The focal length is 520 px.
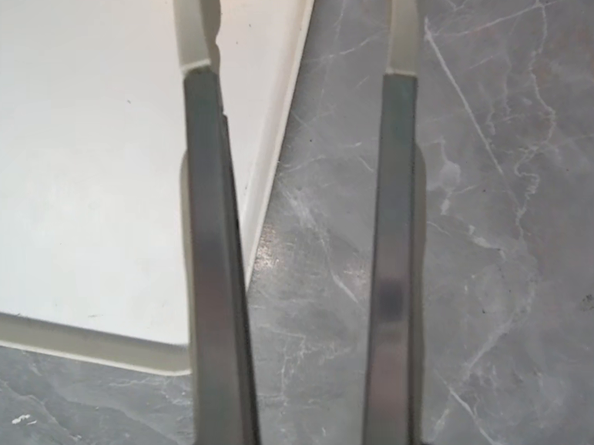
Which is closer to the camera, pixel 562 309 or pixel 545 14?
pixel 545 14

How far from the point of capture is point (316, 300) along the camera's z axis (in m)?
0.279

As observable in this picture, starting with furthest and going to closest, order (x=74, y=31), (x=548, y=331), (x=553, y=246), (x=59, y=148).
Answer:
(x=548, y=331)
(x=553, y=246)
(x=59, y=148)
(x=74, y=31)

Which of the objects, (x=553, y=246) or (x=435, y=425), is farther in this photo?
(x=435, y=425)

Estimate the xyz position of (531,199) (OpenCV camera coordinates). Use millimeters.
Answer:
(117, -11, 255)

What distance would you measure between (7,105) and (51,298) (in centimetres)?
9.6

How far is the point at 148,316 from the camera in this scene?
28.0 centimetres

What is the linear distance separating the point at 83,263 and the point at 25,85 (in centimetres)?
8.6

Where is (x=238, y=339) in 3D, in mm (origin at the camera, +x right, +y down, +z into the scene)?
(-9, 17, 85)

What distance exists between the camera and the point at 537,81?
23.0 cm

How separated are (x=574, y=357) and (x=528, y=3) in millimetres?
188

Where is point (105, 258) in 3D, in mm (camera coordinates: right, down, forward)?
(-95, 16, 264)

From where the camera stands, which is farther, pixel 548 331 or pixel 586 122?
pixel 548 331

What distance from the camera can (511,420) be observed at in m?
0.317

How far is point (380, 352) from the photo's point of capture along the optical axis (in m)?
0.086

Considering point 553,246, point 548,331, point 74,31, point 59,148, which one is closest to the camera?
point 74,31

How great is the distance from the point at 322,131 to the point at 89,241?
12.6 centimetres

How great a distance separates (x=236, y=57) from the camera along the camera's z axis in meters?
0.220

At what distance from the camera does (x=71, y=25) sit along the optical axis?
0.215m

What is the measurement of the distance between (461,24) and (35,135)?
196 millimetres

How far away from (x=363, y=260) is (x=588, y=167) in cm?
11.7

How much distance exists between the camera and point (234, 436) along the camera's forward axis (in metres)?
0.081

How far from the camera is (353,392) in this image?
1.003ft
